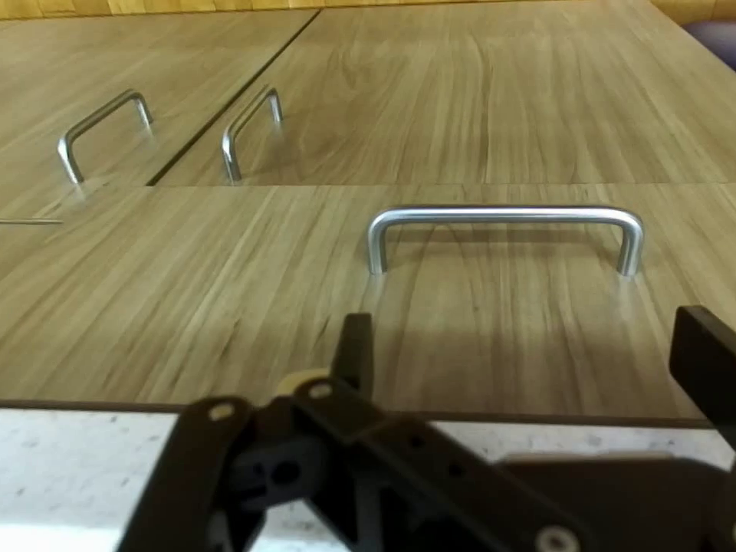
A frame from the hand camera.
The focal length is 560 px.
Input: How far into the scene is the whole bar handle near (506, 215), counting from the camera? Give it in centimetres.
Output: Estimated at 21.4 cm.
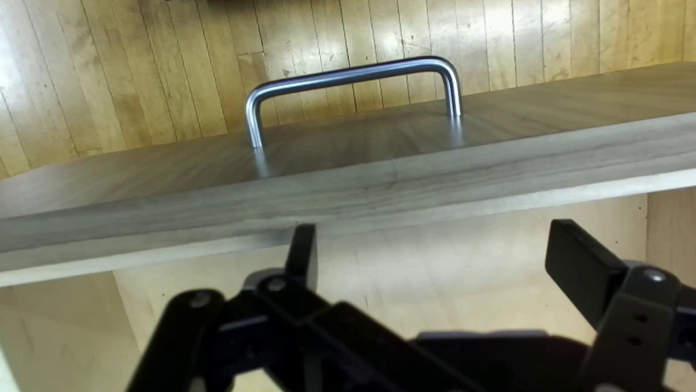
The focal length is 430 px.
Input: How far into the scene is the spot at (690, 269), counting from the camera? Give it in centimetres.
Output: Estimated at 23.6 cm.
